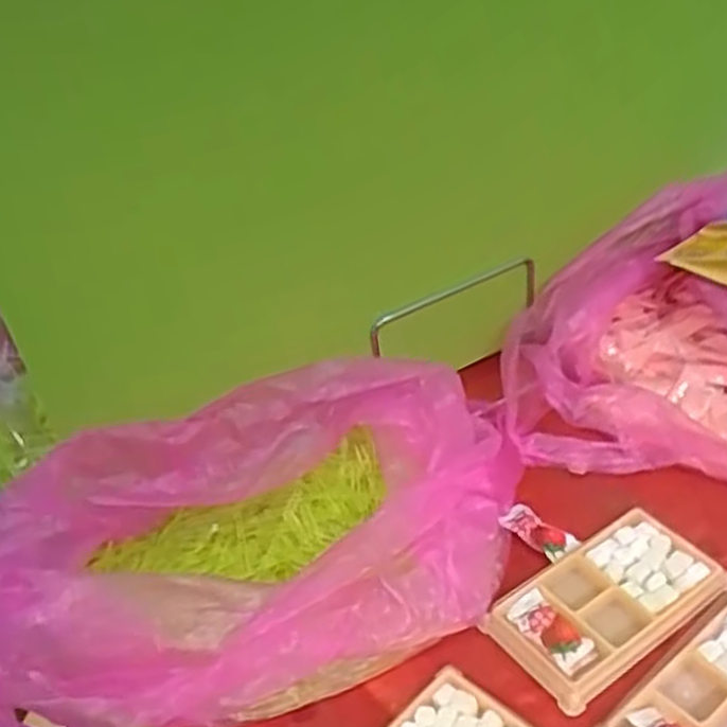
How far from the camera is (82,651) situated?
450 mm

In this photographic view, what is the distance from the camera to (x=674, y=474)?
0.566 meters

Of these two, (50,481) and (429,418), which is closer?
(50,481)

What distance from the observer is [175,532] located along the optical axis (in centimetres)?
56.3

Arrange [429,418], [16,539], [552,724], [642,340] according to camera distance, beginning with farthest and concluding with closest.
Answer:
[642,340], [429,418], [16,539], [552,724]

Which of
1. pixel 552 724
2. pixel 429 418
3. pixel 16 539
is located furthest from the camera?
pixel 429 418

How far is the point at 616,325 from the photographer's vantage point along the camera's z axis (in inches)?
26.05

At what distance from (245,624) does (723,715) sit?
26.0 centimetres

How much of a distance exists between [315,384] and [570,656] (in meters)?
0.244

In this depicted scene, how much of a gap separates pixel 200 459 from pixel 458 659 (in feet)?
0.723

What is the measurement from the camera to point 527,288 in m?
0.673

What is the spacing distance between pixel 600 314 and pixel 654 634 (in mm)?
269

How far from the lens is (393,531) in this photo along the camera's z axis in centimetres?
48.2

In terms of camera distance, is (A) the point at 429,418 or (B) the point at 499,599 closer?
(B) the point at 499,599

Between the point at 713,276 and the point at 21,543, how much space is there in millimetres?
499

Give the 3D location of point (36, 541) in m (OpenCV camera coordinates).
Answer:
(-0.187, 0.102, 0.484)

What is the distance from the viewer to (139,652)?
1.479 feet

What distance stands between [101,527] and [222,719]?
5.48 inches

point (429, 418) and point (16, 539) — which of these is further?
point (429, 418)

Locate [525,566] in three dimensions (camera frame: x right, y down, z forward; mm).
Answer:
(102, 128, 517)

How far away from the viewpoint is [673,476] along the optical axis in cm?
56.7

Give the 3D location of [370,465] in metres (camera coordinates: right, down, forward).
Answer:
(0.005, 0.071, 0.580)

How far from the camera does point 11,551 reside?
47.6 centimetres
